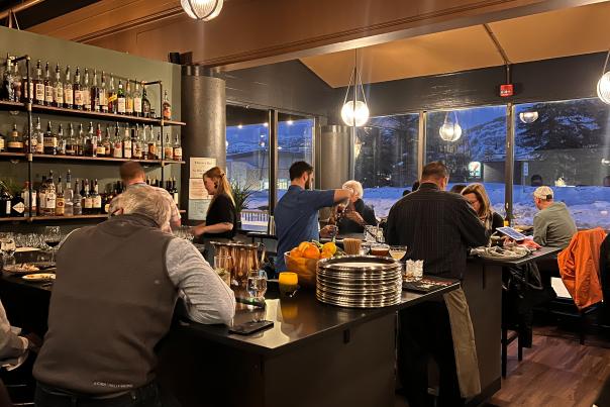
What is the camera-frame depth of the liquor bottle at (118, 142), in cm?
492.2
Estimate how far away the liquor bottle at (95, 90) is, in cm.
479.3
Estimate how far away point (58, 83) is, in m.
4.527
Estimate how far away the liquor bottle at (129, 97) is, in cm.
506.6
